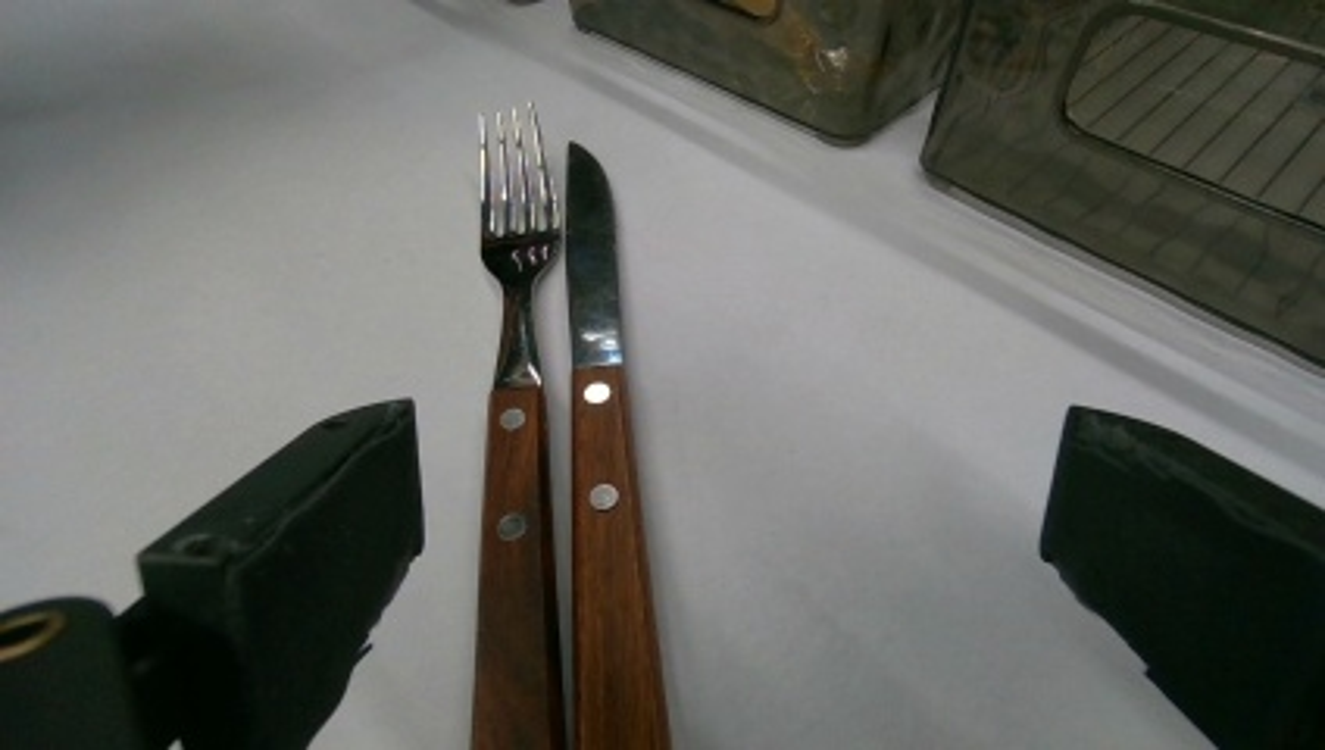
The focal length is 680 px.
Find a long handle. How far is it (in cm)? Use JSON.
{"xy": [517, 657], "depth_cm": 11.9}
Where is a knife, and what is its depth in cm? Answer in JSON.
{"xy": [620, 660], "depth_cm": 11.7}
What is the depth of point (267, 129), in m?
0.256
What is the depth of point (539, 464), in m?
0.145
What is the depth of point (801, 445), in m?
0.154
